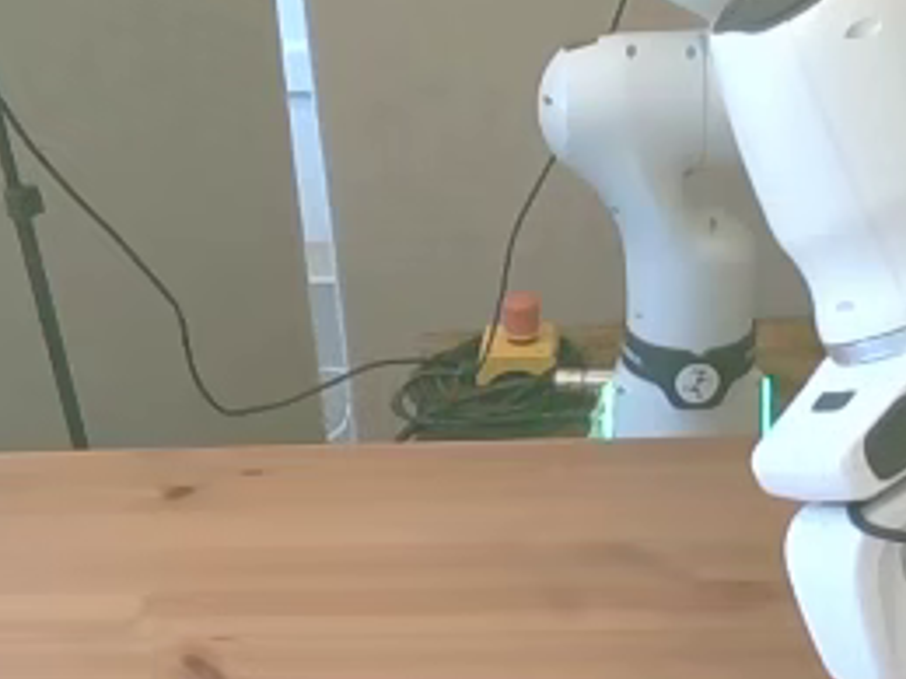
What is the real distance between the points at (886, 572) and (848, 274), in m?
0.11
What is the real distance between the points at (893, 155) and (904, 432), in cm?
9.5
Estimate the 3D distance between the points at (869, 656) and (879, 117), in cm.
18.9
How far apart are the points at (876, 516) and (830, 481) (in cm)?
2.3
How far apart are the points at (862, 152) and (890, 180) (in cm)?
1.4
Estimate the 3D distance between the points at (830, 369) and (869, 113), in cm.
10.2
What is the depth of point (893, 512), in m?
0.49
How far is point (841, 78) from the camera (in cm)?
46.4
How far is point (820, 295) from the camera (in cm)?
51.2
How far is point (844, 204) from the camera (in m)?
0.48
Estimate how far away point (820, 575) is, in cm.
50.5
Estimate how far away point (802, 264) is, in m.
0.51
